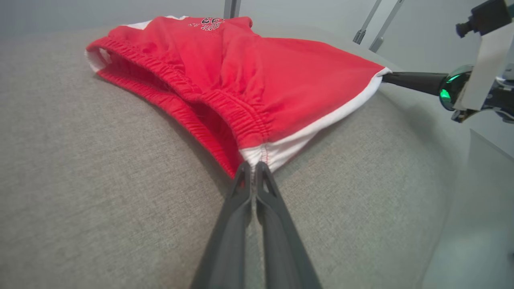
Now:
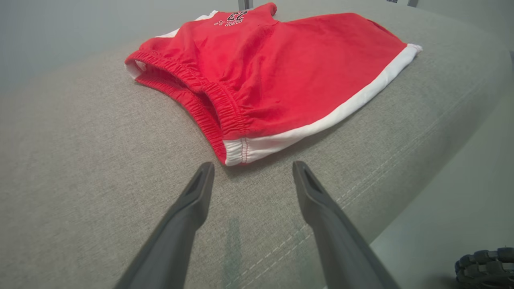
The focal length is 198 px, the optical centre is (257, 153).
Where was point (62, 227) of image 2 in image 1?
out of view
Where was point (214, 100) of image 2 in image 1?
moved
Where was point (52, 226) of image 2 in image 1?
out of view
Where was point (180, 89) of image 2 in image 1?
moved
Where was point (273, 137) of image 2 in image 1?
moved
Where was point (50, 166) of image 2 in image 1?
out of view
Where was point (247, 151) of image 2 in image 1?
moved
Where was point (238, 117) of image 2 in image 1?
moved
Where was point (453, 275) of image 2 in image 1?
out of view
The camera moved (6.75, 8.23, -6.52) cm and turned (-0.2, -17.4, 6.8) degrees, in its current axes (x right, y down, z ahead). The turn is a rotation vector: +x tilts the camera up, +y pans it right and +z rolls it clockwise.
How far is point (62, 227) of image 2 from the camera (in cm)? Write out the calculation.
Same point in image 1: out of view, so can't triangulate
Depth by eye ≈ 12.7 cm
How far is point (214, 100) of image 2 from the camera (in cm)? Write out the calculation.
Same point in image 1: it moved, so can't triangulate
Depth by eye ≈ 15.0 cm
